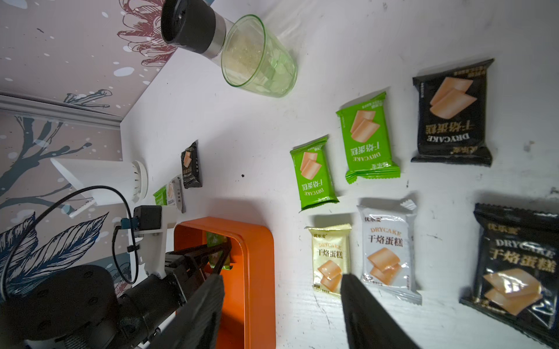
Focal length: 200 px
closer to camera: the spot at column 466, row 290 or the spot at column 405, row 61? The spot at column 466, row 290
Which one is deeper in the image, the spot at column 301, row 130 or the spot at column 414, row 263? The spot at column 301, row 130
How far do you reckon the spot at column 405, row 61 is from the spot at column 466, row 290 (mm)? 205 mm
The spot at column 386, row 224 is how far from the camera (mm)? 193 mm
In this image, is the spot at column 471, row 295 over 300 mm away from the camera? No
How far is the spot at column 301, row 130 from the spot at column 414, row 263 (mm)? 185 mm
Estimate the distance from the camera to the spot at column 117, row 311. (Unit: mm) 191 mm
